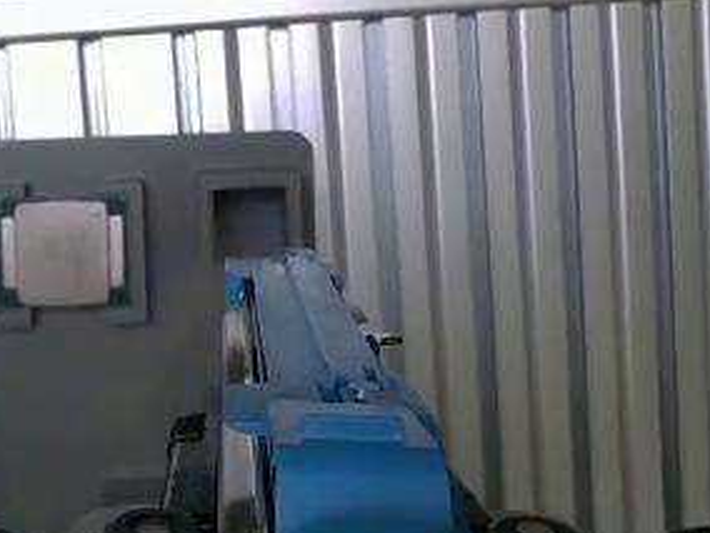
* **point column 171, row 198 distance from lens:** 0.402 meters
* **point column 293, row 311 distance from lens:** 0.185 meters
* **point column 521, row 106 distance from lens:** 0.432 meters
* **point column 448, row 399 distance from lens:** 0.441 meters
